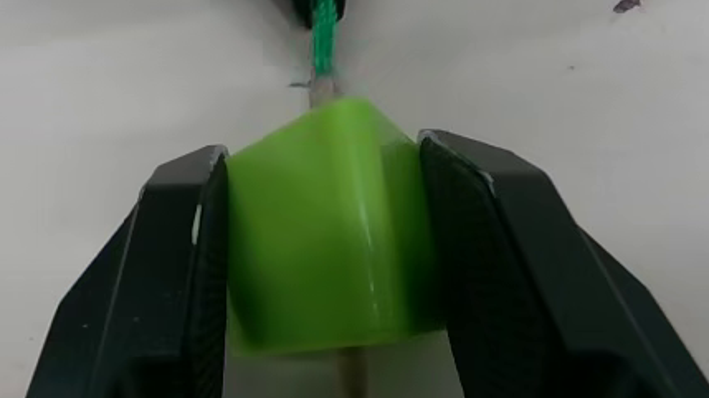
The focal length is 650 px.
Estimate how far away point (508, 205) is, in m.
0.070
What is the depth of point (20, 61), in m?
0.111
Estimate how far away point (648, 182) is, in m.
0.100
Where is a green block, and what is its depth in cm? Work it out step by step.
Position in the image: (334, 268)
Edge pixels: (317, 110), (338, 347)
Apparent size = √((338 - 317)² + (347 - 110)²) = 238 px
Physical size ≈ 2.9 cm
Depth = focal length · physical size / apparent size = 650 · 2.9 / 238 = 7.9 cm
